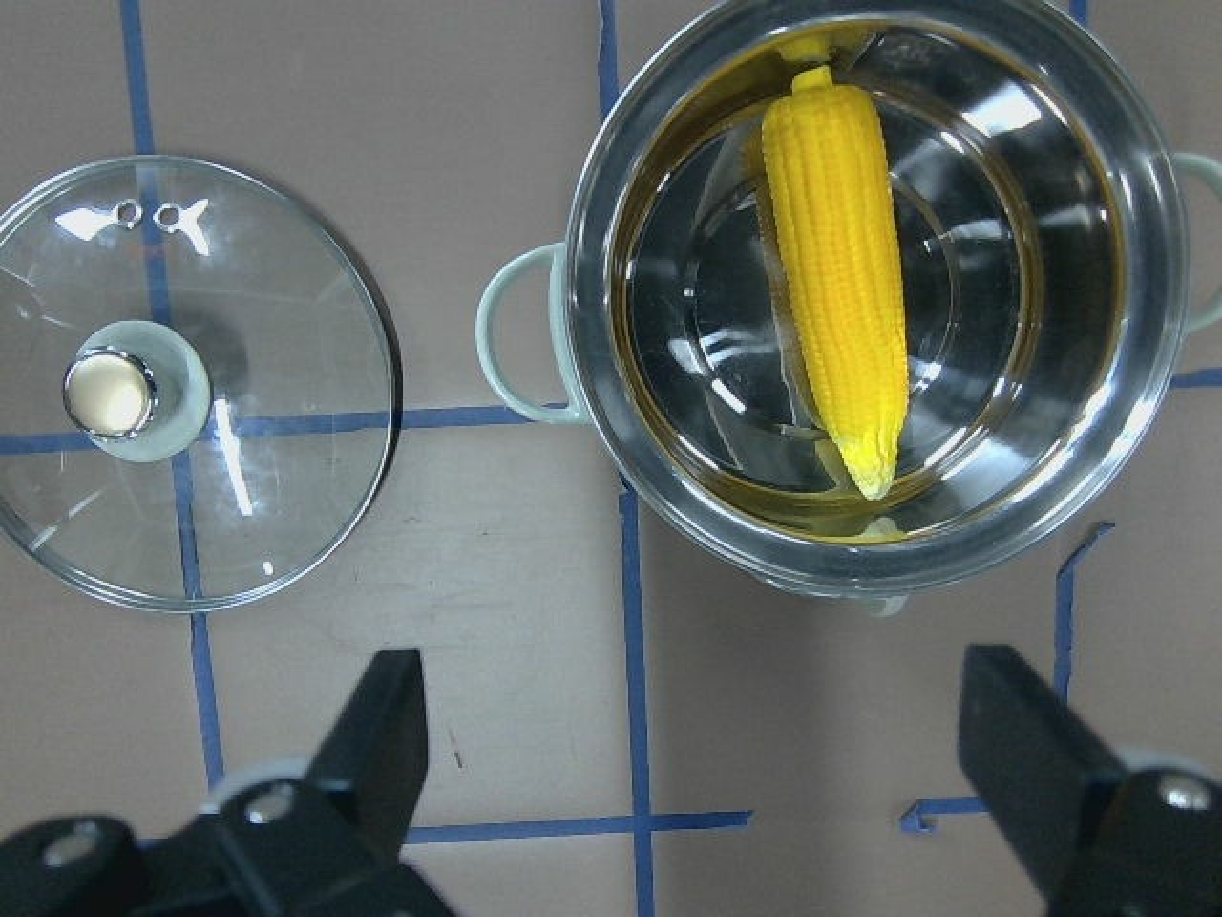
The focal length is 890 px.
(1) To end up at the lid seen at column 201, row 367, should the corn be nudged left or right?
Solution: left
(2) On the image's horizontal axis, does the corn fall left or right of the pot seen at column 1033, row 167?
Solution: left
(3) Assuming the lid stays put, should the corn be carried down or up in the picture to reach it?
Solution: down
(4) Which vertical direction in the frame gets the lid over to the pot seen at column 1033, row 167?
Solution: up
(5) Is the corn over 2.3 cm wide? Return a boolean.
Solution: True
